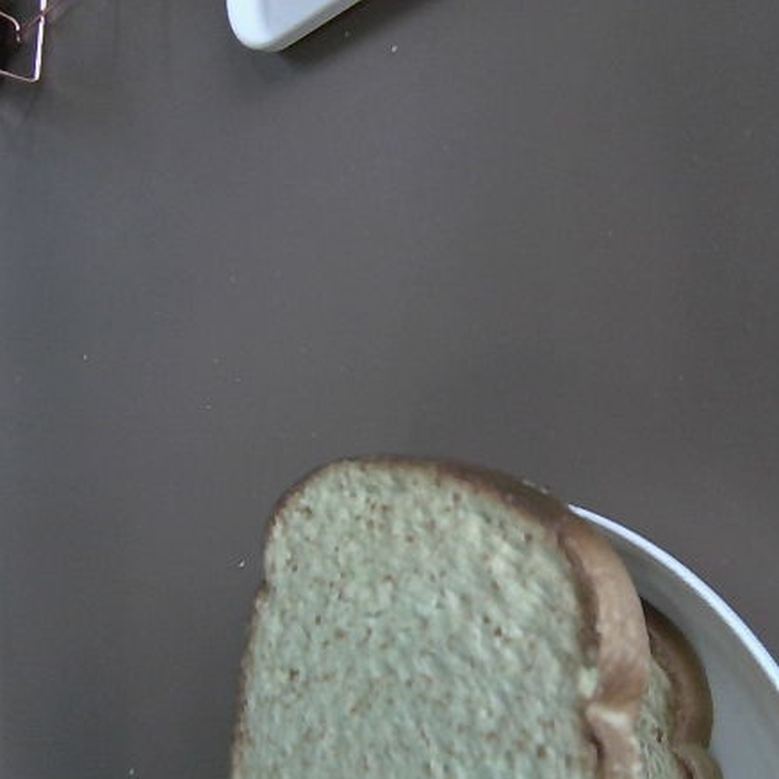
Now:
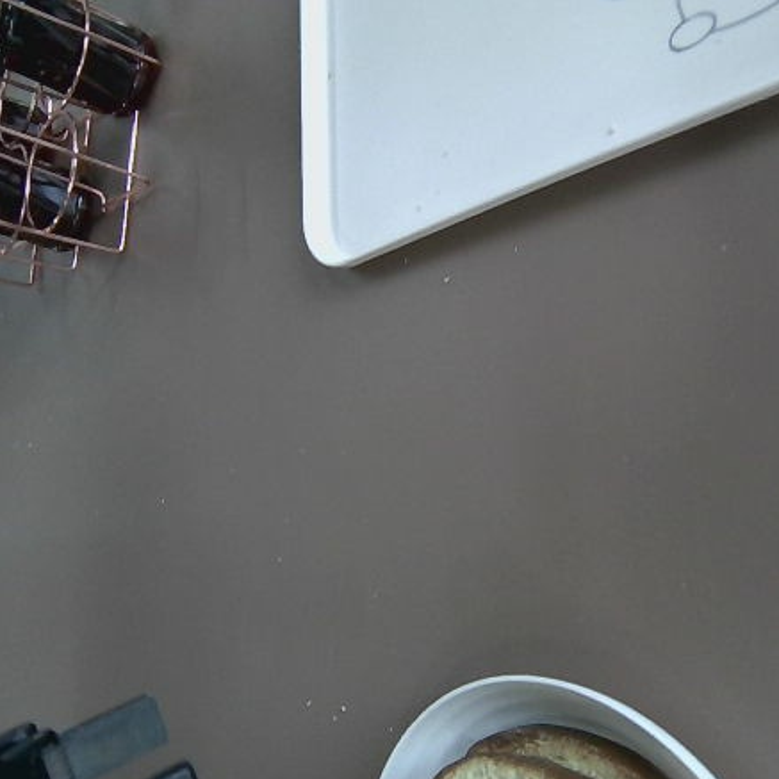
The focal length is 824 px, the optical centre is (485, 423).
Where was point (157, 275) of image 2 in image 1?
[75, 103]
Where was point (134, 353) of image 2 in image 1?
[53, 197]
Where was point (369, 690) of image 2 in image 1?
hidden
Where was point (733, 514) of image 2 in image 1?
[747, 278]
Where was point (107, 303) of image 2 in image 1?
[24, 146]
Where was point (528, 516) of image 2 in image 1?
[492, 317]
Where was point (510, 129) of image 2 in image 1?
out of view
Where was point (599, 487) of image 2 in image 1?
[579, 270]
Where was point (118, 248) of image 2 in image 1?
[34, 78]
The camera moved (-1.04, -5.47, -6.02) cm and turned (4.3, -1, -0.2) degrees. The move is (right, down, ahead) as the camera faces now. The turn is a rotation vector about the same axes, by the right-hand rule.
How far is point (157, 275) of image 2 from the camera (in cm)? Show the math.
Match in image 1: (75, 103)
Lens distortion: small
Without the rotation = (75, 103) rotated by (-4.3, 1, 0.2) degrees = (104, 173)
Disparity in y = 173 − 275 = -102 px
Pixels from centre = 173 − 423 = -250 px
Depth = (focal length × move down − pixels from centre × move ahead) ÷ disparity = (824 × (-5.47) − (-250) × (-6.02)) ÷ (-102) = (-4507.28 − 1505) ÷ (-102) = -6012.28 ÷ (-102) = 58.9 cm
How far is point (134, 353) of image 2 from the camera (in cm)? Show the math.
Match in image 1: (53, 197)
Lens distortion: small
Without the rotation = (53, 197) rotated by (-4.3, 1, 0.2) degrees = (79, 263)
Disparity in y = 263 − 353 = -90 px
Pixels from centre = 263 − 423 = -160 px
Depth = (focal length × move down − pixels from centre × move ahead) ÷ disparity = (824 × (-5.47) − (-160) × (-6.02)) ÷ (-90) = (-4507.28 − 963.2) ÷ (-90) = -5470.48 ÷ (-90) = 60.8 cm
